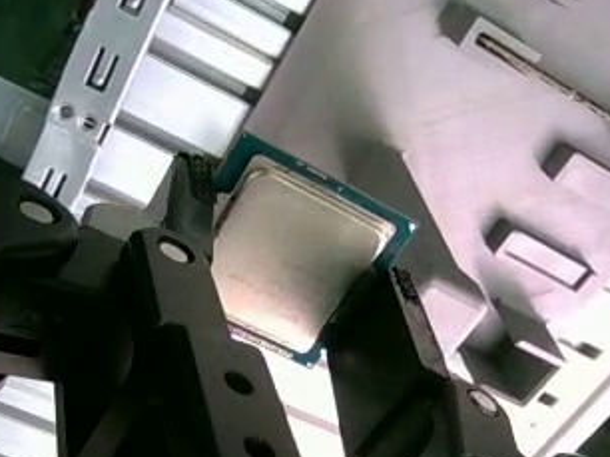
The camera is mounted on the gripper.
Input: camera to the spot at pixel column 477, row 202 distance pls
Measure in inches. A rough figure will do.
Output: It's 17 inches away.
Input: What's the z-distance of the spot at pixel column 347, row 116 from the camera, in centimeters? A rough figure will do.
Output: The spot at pixel column 347, row 116 sits about 39 centimeters away.
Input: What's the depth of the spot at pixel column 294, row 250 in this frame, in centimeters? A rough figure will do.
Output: 14 centimeters or so.
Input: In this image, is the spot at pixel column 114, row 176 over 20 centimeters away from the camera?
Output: Yes
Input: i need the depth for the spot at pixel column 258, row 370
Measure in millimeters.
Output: The depth is 93 millimeters.
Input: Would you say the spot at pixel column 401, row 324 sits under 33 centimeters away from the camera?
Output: Yes
